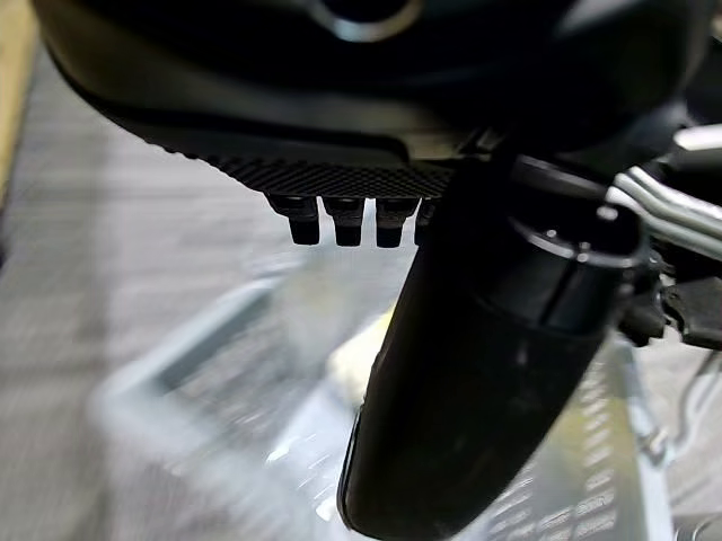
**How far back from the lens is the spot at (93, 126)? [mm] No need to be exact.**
940mm

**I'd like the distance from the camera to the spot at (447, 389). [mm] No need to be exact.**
70mm

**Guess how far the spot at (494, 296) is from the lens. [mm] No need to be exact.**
59mm

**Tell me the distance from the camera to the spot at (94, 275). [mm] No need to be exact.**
723mm

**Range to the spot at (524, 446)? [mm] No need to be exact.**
71mm

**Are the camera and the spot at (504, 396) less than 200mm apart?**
yes

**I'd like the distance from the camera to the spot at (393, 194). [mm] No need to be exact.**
82mm

